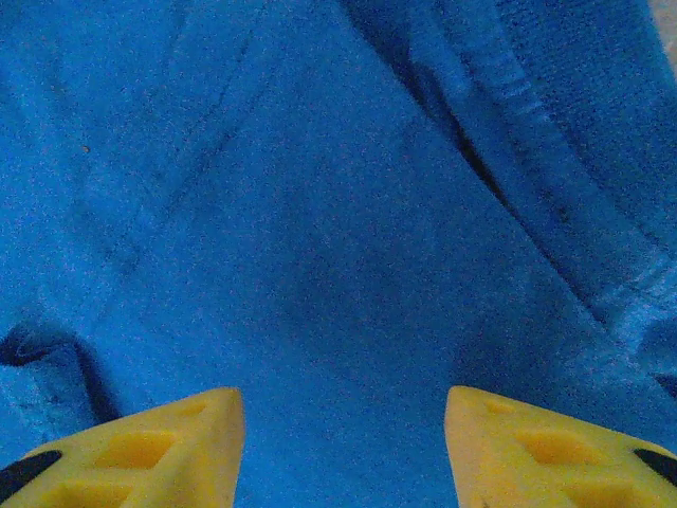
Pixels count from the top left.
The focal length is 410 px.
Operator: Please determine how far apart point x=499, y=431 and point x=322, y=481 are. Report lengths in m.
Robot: approximately 0.083 meters
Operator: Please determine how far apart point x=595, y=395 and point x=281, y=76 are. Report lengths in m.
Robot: approximately 0.104 meters
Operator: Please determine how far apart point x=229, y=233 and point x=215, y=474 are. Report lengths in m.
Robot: approximately 0.057 meters
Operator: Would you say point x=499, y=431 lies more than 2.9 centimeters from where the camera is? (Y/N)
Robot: Y
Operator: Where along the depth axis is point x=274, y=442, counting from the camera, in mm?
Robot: approximately 131 millimeters
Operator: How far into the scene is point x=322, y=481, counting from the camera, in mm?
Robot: approximately 131 millimeters
